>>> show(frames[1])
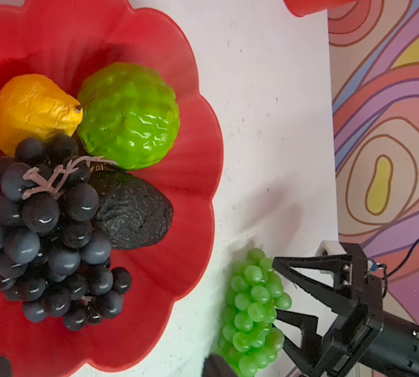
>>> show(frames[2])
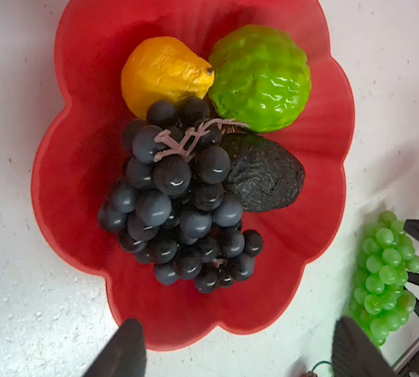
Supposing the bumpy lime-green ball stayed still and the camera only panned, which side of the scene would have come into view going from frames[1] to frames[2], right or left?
left
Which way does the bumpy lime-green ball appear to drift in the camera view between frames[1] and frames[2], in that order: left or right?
right
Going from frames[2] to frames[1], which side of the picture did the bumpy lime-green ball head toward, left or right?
left
